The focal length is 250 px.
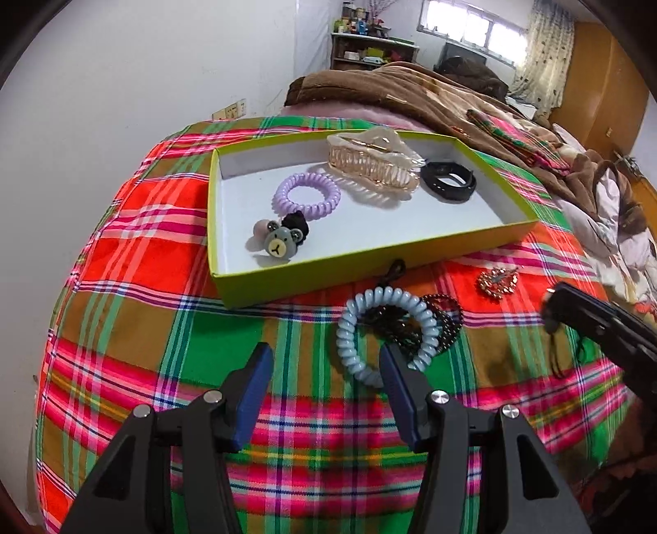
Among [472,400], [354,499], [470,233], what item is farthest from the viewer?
[470,233]

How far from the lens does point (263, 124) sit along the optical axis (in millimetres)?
284

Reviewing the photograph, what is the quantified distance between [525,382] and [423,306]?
101 mm

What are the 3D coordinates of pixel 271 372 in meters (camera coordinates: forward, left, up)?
(0.113, 0.025, -0.043)

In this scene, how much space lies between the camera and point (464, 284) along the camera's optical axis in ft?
0.528

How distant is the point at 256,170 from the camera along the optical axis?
8.59 inches

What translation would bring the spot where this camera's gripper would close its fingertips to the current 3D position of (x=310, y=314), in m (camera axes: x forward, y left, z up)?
(0.012, 0.008, 0.017)

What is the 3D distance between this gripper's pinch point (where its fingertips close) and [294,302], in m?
0.033

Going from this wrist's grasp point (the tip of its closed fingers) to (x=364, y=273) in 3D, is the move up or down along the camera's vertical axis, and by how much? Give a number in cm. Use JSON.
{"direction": "up", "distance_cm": 4.0}

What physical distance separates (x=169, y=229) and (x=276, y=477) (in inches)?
7.17

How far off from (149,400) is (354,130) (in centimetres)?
27.5

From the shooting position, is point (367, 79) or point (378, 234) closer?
point (378, 234)

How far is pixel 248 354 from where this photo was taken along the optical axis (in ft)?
0.414

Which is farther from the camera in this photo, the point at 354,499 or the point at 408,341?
the point at 408,341

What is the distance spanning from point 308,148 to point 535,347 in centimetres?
26.2

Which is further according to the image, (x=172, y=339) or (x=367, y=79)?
(x=367, y=79)

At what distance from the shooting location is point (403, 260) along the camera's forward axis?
14.6 cm

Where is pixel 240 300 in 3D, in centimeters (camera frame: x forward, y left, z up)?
(13.2, 4.6, -1.0)

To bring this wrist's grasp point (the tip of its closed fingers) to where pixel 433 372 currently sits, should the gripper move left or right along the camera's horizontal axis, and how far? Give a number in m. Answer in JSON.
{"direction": "right", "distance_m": 0.061}

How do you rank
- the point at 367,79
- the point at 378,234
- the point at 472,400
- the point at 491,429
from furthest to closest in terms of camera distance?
the point at 367,79 > the point at 378,234 > the point at 472,400 > the point at 491,429

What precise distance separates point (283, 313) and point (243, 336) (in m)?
0.026

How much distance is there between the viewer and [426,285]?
6.25 inches

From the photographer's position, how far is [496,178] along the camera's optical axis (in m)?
0.213

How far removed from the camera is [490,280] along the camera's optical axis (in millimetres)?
163

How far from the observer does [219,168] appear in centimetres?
19.6

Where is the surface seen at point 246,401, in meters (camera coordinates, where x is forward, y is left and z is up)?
(0.078, 0.027, -0.041)

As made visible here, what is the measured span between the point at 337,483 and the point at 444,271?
15.0 centimetres
